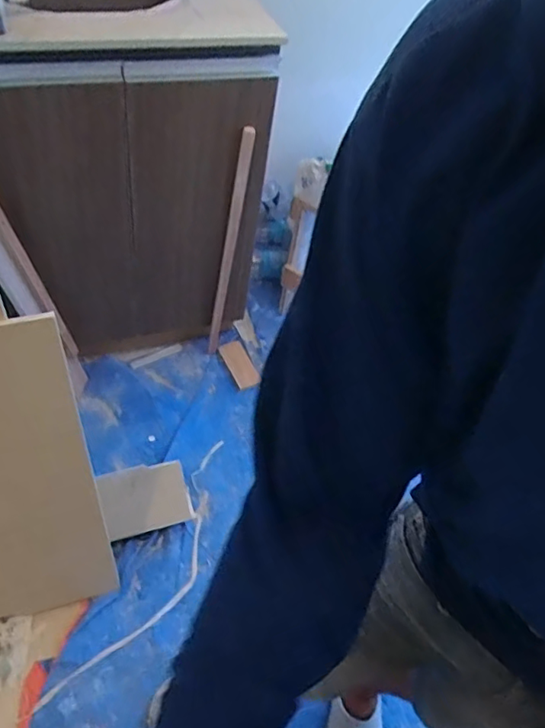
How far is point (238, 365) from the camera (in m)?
1.599
